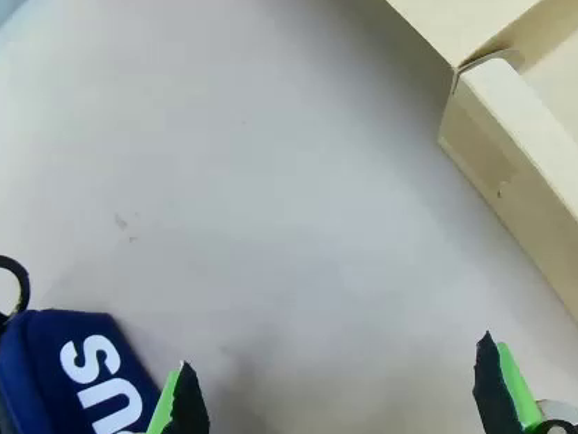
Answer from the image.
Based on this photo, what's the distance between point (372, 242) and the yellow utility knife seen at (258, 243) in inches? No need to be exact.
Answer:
not found
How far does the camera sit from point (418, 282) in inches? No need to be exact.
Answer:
9in
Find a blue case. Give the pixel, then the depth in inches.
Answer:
(74, 392), 8in
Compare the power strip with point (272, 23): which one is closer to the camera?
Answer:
not visible
